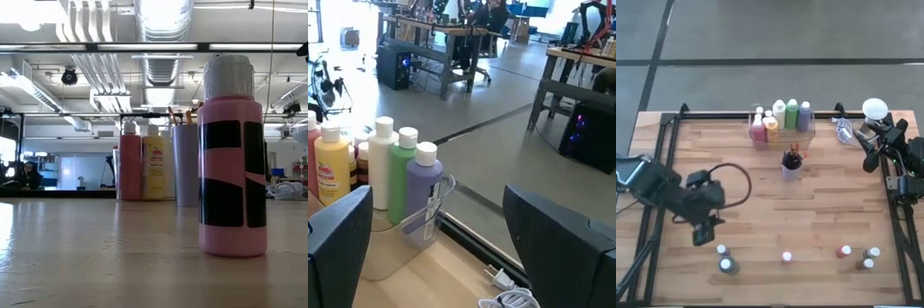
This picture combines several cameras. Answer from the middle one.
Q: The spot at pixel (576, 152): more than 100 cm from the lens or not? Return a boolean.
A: true
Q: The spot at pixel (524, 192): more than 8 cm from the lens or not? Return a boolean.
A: true
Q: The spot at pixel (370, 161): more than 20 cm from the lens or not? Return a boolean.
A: true
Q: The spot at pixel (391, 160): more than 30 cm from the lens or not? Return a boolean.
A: true
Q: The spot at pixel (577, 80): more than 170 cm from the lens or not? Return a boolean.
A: true
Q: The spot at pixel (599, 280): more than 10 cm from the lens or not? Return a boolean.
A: false
